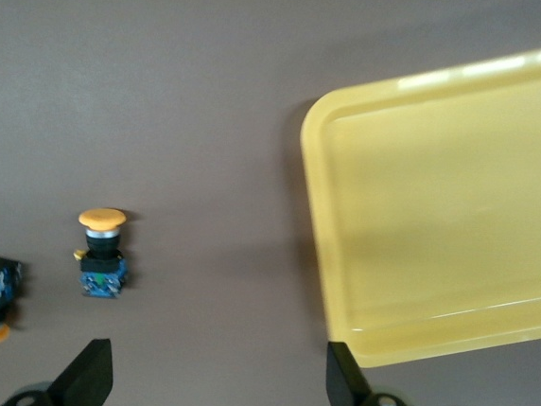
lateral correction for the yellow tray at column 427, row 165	Right.
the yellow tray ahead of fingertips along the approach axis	18.4 cm.
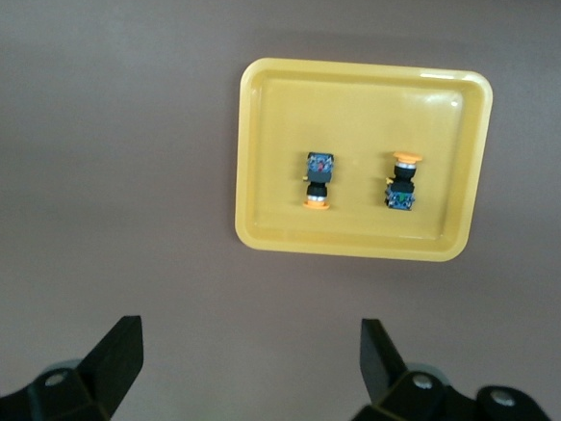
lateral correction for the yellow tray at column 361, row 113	Right.
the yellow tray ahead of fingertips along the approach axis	37.5 cm.
